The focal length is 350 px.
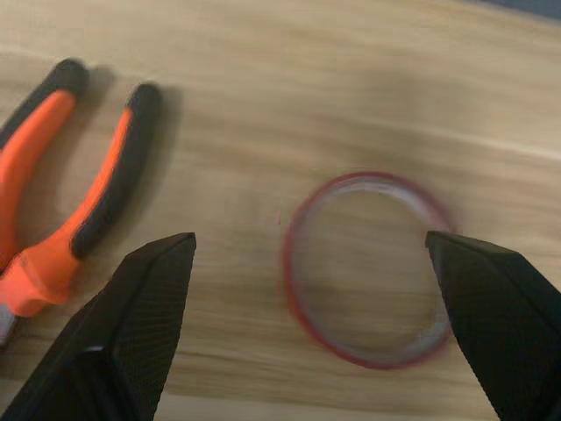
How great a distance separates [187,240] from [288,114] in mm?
92

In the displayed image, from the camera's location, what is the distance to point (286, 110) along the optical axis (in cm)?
16.3

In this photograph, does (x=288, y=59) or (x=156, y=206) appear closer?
(x=156, y=206)

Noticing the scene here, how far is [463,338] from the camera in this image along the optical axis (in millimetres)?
84

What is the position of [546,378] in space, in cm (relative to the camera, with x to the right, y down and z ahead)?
(4.7, 2.9, 6.1)

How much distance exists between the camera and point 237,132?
15.6 centimetres

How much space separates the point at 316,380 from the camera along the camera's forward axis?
0.13 metres

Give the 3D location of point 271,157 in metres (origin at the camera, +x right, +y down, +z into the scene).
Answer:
(-0.002, -0.024, 0.155)

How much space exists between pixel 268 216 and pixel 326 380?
0.220 ft

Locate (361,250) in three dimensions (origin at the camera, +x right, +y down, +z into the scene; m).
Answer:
(0.036, 0.017, 0.148)

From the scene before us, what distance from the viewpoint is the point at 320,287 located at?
14.0 centimetres

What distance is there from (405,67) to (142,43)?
0.13 meters

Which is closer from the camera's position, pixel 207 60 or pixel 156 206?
pixel 156 206

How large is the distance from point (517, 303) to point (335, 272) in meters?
0.08

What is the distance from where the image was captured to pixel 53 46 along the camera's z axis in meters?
0.15

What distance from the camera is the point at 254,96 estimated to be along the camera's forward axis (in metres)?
0.16

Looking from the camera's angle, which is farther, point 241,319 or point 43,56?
point 43,56

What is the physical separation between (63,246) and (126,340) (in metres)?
0.07

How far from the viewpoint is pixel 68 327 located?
6.1 centimetres

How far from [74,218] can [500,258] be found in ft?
0.42

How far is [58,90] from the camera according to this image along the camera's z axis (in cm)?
13.6
